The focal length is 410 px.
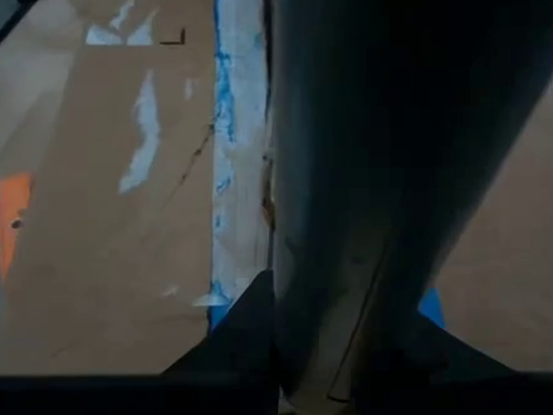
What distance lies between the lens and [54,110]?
0.442 m

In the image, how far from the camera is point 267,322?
75 millimetres

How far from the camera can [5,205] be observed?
34.0 cm

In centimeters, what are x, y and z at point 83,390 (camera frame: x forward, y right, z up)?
(3.5, -1.7, -1.6)

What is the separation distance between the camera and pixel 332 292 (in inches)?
2.26

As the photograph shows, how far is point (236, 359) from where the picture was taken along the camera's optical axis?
0.061m

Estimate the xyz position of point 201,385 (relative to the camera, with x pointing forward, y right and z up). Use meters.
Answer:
(0.034, -0.006, -0.015)

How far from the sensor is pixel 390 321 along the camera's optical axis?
0.203ft

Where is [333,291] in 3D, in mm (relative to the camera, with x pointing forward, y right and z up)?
(57, 8, -12)

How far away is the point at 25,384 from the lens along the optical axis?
0.035 m

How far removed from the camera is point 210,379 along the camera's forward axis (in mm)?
35

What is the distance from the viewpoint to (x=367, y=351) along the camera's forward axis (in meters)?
0.068
